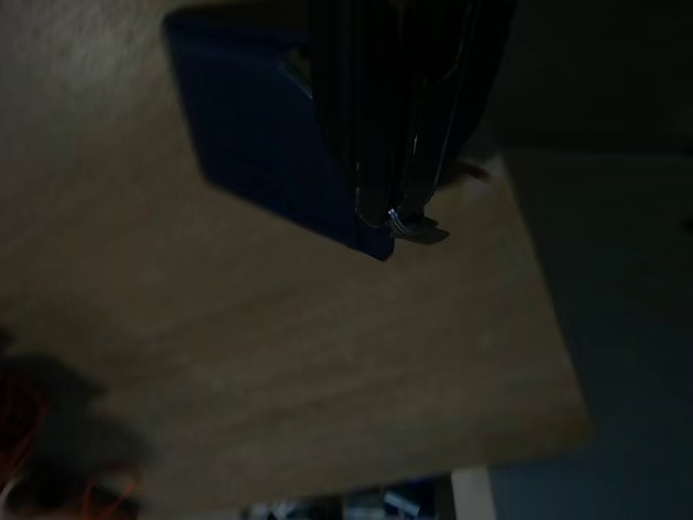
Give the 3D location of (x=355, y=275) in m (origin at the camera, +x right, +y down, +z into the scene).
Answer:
(0.006, 0.004, 0.252)

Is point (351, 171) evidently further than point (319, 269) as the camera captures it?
No

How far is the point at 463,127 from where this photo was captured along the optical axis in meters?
0.074

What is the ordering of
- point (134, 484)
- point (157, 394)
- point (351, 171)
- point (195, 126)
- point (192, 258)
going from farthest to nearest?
point (134, 484) > point (157, 394) > point (192, 258) > point (195, 126) > point (351, 171)

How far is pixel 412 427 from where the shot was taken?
1.213 feet

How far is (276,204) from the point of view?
0.191m

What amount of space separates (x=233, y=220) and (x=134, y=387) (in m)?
0.206

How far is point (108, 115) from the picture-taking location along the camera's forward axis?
192 mm

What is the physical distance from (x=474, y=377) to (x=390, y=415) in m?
0.083

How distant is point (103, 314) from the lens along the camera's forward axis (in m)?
0.290

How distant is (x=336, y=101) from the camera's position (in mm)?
70

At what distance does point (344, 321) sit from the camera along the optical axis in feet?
0.921

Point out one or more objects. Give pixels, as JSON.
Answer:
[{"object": "dark blue tag", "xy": [272, 142]}]

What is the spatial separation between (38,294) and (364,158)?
289mm

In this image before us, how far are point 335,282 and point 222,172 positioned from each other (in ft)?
0.312

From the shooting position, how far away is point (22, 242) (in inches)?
9.82

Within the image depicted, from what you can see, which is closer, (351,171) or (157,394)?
(351,171)

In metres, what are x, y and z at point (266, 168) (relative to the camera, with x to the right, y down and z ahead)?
(-0.032, -0.041, 0.174)
